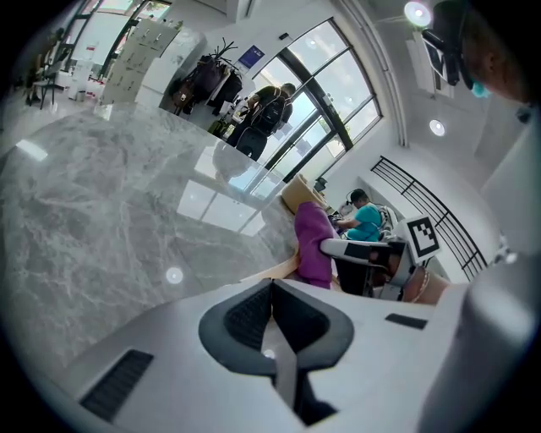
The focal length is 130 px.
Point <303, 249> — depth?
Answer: 8.3 inches.
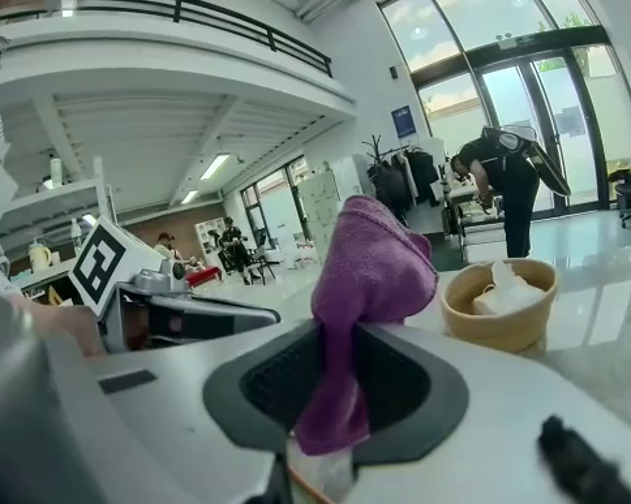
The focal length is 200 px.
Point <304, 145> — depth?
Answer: 148.0 inches.
